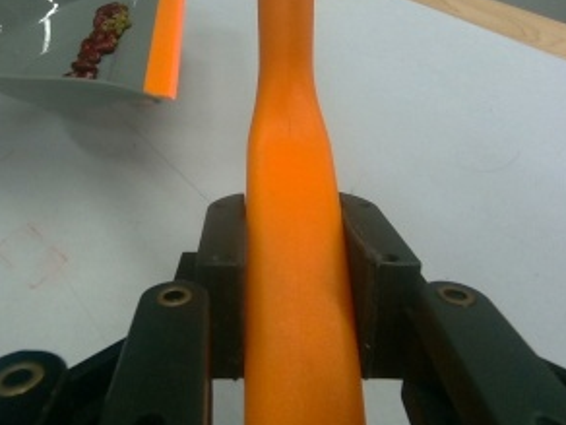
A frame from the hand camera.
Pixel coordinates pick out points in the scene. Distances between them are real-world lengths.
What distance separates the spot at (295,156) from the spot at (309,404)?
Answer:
55mm
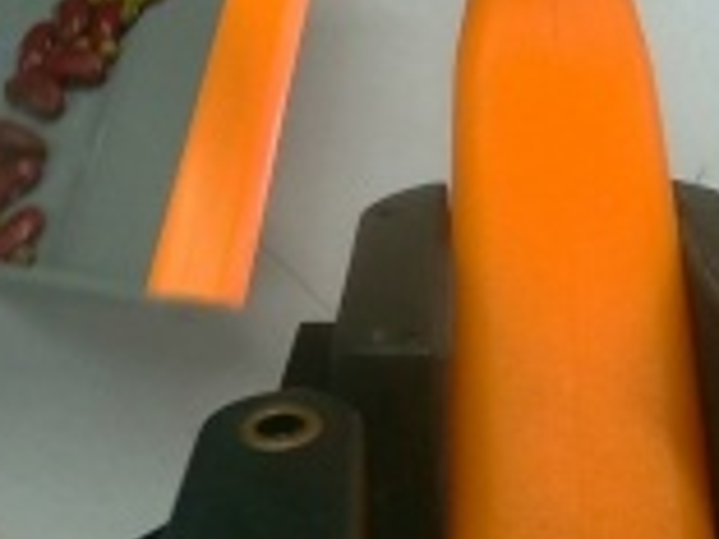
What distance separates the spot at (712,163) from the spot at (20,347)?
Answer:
176mm
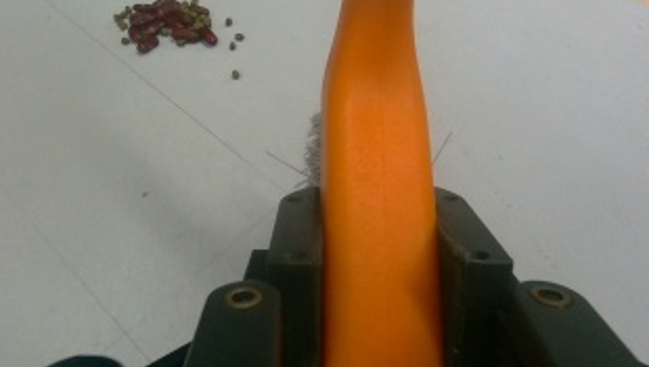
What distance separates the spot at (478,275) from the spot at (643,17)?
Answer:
347mm
